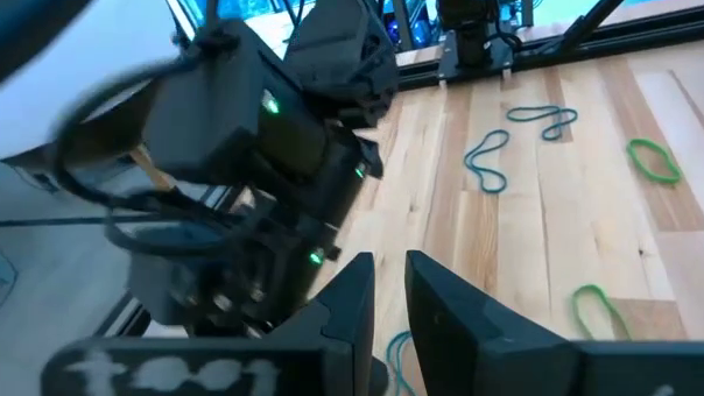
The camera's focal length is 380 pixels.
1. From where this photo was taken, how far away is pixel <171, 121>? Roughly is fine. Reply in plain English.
The distance between the lens and pixel <171, 121> is 17 centimeters.
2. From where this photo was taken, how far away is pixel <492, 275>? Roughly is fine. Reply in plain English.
The distance between the lens and pixel <492, 275> is 36 centimeters.
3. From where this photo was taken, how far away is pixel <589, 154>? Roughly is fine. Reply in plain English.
The distance between the lens and pixel <589, 154> is 44 centimeters.
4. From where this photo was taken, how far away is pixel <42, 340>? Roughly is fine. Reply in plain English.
The distance between the lens and pixel <42, 340> is 190 centimeters.
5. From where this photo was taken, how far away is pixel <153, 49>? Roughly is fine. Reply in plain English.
The distance between the lens and pixel <153, 49> is 29 centimeters.
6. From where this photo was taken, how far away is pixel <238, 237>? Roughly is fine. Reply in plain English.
The distance between the lens and pixel <238, 237> is 18 centimeters.
